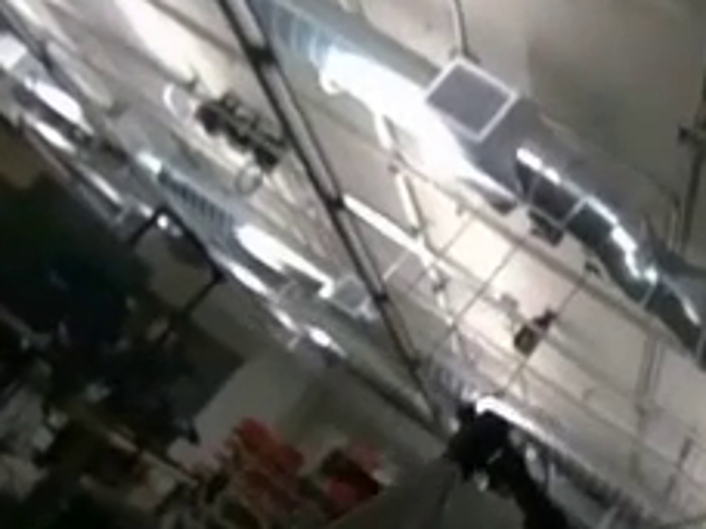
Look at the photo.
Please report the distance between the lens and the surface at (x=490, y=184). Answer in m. 3.89m.
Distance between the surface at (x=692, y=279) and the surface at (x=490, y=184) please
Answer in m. 0.86m.
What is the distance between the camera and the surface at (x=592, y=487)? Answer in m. 5.23m.
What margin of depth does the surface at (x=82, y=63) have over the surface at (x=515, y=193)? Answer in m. 1.51m.
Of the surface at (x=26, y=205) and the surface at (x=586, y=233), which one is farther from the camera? The surface at (x=26, y=205).
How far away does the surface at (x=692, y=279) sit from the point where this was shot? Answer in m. 3.73m.
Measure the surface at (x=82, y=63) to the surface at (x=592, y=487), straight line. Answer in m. 3.33m.
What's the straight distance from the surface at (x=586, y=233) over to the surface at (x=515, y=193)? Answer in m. 0.31m.
